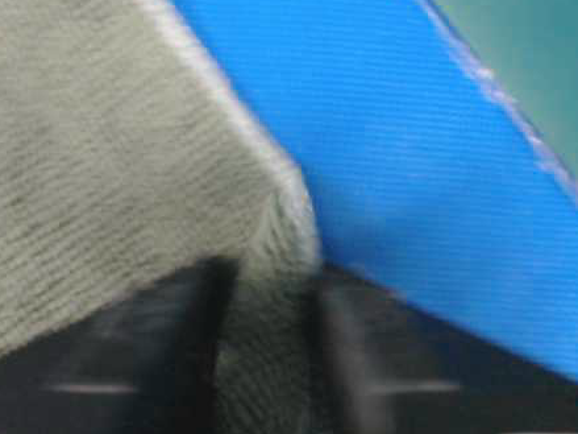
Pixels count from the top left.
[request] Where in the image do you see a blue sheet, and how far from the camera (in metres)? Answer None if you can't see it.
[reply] [412, 185], 0.155 m
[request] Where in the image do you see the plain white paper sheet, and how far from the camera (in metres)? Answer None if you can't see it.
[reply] None
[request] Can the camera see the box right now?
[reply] no
